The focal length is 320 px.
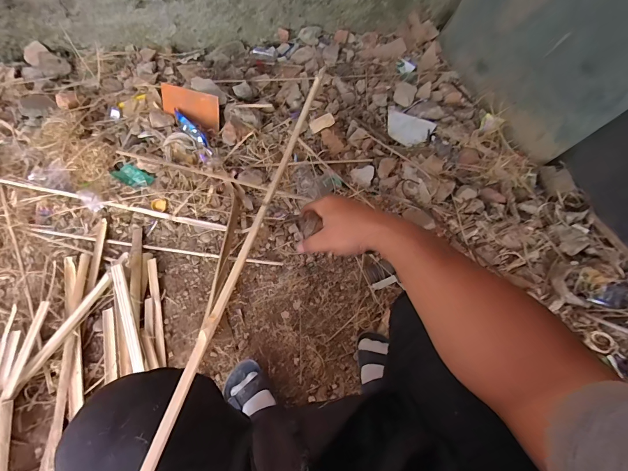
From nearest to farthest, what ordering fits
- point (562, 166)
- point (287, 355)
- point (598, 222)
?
point (287, 355) → point (598, 222) → point (562, 166)

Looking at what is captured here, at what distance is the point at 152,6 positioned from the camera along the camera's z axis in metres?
1.12

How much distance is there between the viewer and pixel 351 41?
1.27 metres

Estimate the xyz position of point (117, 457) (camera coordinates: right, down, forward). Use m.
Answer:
(-0.198, 0.224, 0.326)

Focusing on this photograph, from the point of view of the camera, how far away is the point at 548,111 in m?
0.90

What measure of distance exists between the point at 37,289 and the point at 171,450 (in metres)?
0.74

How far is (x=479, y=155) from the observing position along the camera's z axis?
1030 millimetres

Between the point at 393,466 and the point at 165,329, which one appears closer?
the point at 393,466

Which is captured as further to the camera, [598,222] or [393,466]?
[598,222]

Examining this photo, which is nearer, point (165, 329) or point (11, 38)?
point (165, 329)

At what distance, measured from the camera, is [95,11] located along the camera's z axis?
1.11 metres

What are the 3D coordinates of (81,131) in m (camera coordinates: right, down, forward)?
(-0.710, -0.317, 0.986)

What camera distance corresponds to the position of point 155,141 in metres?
0.98

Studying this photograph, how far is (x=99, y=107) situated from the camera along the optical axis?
3.562 feet

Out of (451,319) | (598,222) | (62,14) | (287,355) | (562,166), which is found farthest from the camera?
(62,14)

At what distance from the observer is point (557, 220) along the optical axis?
88.4 centimetres

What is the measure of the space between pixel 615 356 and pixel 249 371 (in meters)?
0.81

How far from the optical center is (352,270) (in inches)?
34.47

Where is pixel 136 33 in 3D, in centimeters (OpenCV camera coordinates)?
(-65.4, -74.5, 118.8)

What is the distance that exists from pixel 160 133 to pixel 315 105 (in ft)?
1.68

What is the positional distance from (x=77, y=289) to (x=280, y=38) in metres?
1.12

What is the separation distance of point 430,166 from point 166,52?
1.05 meters

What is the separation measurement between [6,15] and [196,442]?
4.888 feet
